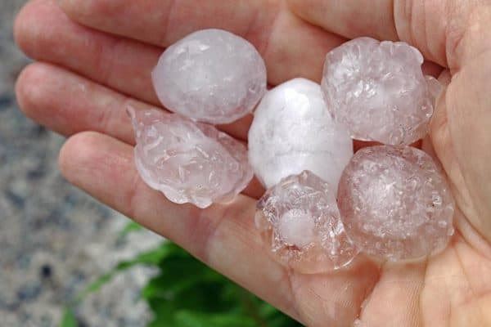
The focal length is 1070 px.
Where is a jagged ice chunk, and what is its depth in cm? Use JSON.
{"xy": [187, 159], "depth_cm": 27.3}
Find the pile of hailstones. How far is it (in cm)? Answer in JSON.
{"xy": [303, 147], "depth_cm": 27.6}
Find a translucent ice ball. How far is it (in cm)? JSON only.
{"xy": [379, 91], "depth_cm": 26.8}
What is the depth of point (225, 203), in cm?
28.3
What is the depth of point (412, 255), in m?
0.260
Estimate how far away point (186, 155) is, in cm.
27.4
